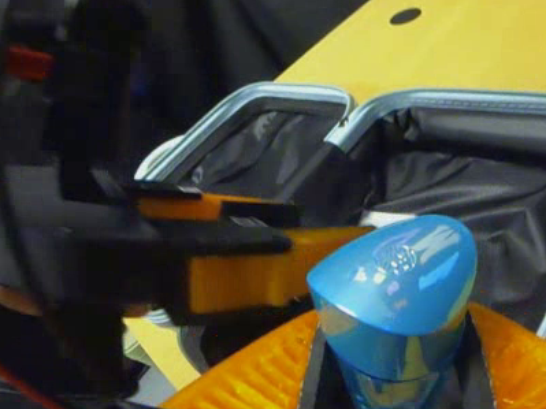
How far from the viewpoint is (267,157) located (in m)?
0.486

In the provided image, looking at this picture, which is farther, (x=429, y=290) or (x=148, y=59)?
(x=148, y=59)

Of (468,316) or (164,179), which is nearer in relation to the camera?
(468,316)

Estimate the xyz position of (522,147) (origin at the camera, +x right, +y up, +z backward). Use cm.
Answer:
(20.0, 4.8, -31.0)

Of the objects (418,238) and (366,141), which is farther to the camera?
(366,141)

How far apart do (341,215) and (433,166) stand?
0.103 metres

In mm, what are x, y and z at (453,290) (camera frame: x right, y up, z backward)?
(42, -25, -98)

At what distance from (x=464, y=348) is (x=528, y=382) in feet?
0.094

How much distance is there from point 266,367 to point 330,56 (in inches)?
26.35

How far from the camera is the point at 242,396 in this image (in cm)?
10.6

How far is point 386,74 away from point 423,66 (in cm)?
5.5

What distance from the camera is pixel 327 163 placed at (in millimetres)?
384

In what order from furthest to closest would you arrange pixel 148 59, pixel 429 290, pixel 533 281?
pixel 148 59 > pixel 533 281 > pixel 429 290

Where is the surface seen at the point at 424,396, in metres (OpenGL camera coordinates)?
(0.044, -0.075, -0.128)

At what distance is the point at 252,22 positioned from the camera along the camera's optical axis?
97.3cm

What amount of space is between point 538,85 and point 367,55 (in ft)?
0.993

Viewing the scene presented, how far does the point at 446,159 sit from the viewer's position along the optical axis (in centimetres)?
38.7

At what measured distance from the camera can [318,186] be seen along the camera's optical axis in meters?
0.379

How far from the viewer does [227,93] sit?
42.59 inches

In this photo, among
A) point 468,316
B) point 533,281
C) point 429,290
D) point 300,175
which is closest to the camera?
point 429,290

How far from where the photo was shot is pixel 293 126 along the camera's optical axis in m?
0.497

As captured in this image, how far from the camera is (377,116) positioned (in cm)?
40.2

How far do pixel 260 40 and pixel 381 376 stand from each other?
1016 millimetres
